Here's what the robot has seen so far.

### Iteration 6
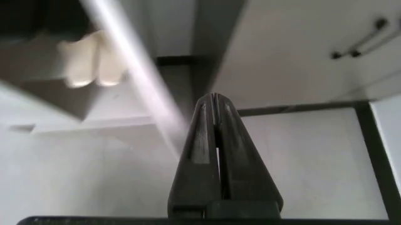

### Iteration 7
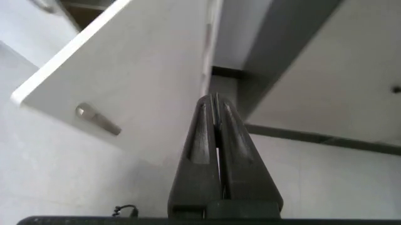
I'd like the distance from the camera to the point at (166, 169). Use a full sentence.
The camera is separated from the point at (166, 169) by 85.3 centimeters.
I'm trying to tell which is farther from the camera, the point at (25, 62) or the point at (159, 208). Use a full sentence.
Of the pair the point at (25, 62) and the point at (159, 208), the one farther out is the point at (25, 62).
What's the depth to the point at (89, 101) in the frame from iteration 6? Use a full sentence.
Relative to the camera, the point at (89, 101) in the frame from iteration 6 sits at a depth of 73.0 centimeters.
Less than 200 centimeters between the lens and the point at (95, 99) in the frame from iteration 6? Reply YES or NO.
YES.
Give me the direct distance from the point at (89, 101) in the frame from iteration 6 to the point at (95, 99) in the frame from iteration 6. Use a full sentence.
From the point at (89, 101) in the frame from iteration 6 to the point at (95, 99) in the frame from iteration 6 it is 2.2 centimeters.
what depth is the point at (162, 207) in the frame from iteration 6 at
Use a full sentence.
In camera coordinates, the point at (162, 207) in the frame from iteration 6 has a depth of 76.6 centimeters.
